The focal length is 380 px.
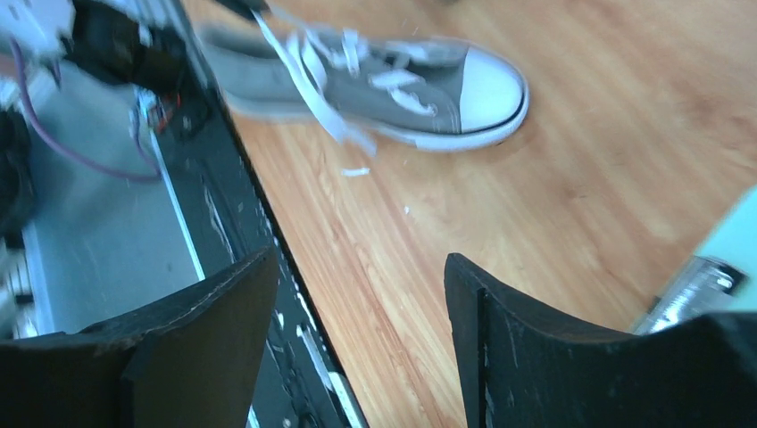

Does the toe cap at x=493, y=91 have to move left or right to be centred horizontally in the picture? Left.
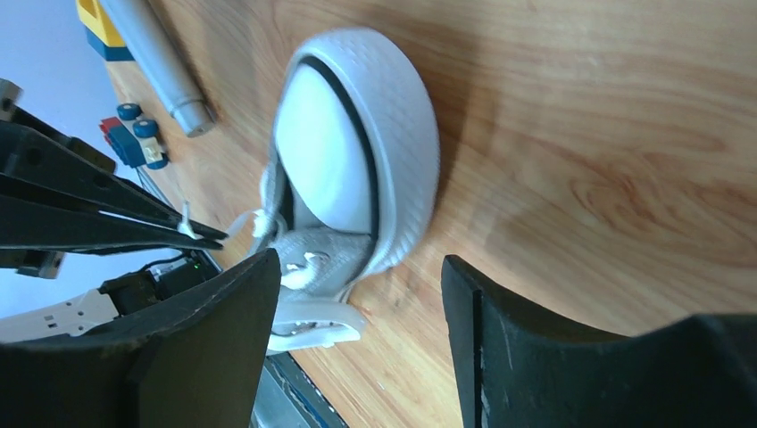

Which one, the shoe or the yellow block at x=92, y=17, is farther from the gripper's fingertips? The yellow block.
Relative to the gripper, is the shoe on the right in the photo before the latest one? Yes.
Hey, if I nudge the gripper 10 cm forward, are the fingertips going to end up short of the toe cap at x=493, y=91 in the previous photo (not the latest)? Yes.
